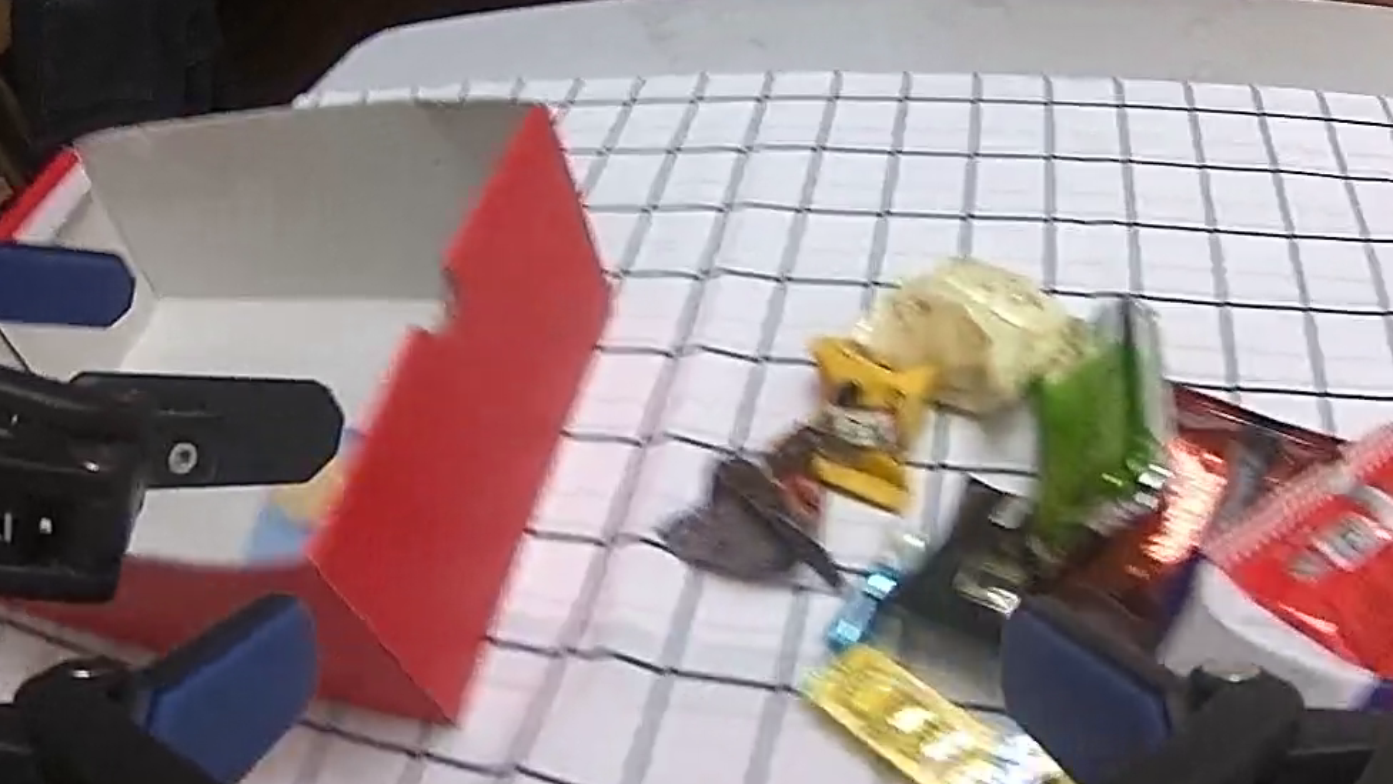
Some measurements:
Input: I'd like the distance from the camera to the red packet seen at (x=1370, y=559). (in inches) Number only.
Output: 10.3
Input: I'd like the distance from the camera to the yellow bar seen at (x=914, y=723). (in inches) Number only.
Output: 11.9
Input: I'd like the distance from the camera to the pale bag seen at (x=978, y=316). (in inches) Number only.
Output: 14.3
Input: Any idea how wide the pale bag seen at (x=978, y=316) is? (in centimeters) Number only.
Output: 6.2
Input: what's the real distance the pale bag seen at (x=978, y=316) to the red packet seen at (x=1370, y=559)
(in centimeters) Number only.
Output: 16.1
